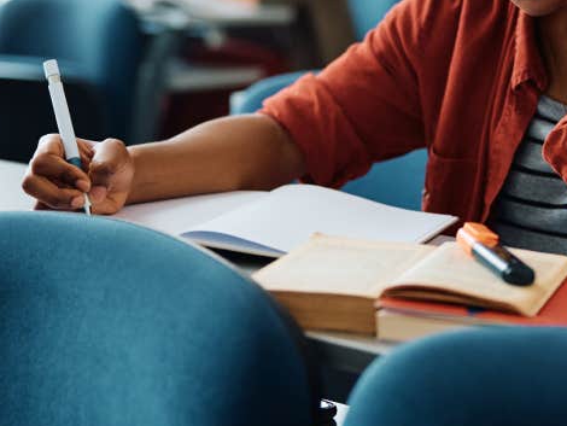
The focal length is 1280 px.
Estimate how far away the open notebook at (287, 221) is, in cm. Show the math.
Opposite edges: (119, 217), (454, 223)
Real size: about 36.4 cm
Size in the image = sqrt((454 - 119)^2 + (223 - 217)^2) = 335 px
Depth = focal length * real size / size in the image = 1280 * 36.4 / 335 = 139.1 cm
